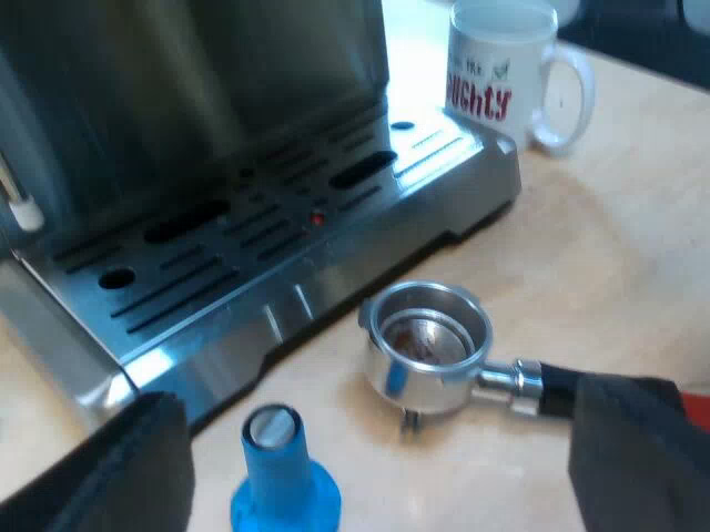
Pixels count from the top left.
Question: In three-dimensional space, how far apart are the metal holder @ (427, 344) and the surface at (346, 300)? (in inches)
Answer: 3 inches

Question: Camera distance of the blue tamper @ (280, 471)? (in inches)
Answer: 11 inches

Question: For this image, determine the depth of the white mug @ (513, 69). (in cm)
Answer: 50 centimeters

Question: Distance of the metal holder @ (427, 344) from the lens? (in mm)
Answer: 338 millimeters

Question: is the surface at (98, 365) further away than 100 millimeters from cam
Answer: Yep

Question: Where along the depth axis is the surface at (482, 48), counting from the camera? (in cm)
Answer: 49 centimeters

